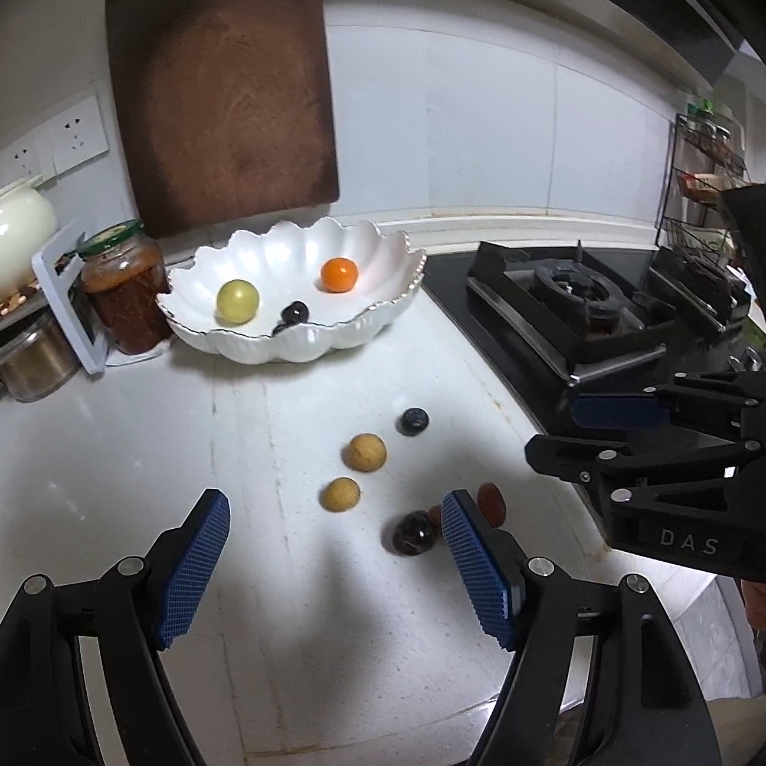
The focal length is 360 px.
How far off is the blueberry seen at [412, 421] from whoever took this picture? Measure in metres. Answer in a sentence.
From the viewpoint of this photo, the blueberry seen at [412, 421] is 0.264 metres away.
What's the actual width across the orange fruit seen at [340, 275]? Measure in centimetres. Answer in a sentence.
The physical width of the orange fruit seen at [340, 275] comes out to 4.4 centimetres.
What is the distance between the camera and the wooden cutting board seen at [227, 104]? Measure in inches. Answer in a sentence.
Seen from the camera, the wooden cutting board seen at [227, 104] lies at a depth of 12.2 inches.
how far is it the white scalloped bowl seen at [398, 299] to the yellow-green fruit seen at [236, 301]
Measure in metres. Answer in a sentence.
A straight line from the white scalloped bowl seen at [398, 299] to the yellow-green fruit seen at [236, 301] would be 0.164 metres long.
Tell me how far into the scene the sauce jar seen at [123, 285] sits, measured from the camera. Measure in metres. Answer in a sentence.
The camera is separated from the sauce jar seen at [123, 285] by 0.318 metres.
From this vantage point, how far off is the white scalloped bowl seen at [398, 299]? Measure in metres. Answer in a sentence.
Relative to the camera, the white scalloped bowl seen at [398, 299] sits at a depth of 0.297 metres.
